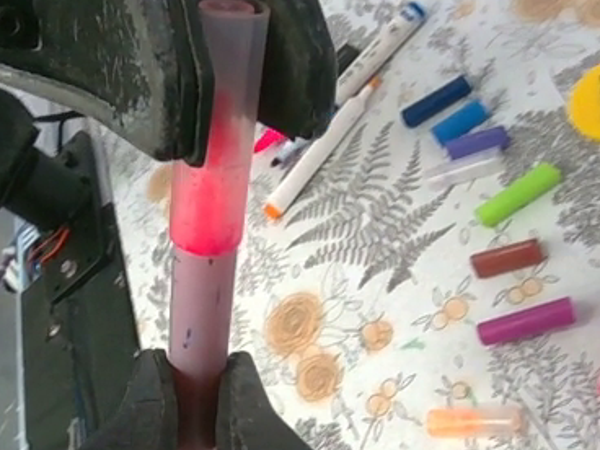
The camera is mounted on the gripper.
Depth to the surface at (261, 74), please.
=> 0.104 metres.
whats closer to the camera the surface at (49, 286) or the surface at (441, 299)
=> The surface at (441, 299).
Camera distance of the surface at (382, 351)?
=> 0.371 metres.
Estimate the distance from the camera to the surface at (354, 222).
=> 0.429 metres.
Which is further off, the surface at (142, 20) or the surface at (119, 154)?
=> The surface at (119, 154).
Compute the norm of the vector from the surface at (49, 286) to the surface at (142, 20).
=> 0.532 metres.
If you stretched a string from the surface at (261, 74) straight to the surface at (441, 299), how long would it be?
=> 0.281 metres.
